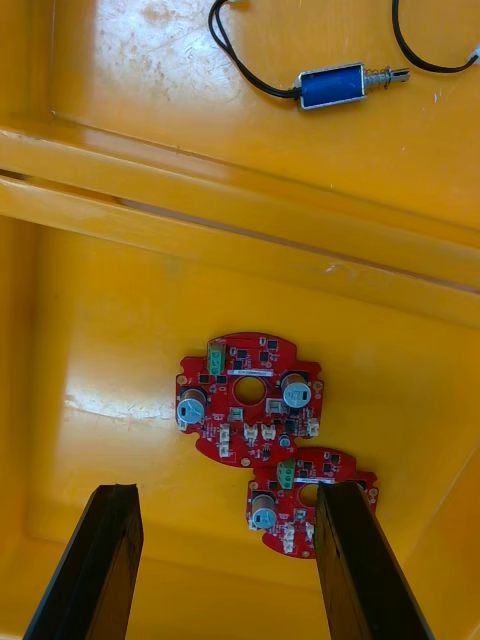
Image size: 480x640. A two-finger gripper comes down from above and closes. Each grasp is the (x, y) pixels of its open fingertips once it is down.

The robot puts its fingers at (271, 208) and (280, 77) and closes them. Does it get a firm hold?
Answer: No

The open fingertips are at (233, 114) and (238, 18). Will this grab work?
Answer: No

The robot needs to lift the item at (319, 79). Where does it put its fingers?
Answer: [[320, 134], [326, 40]]

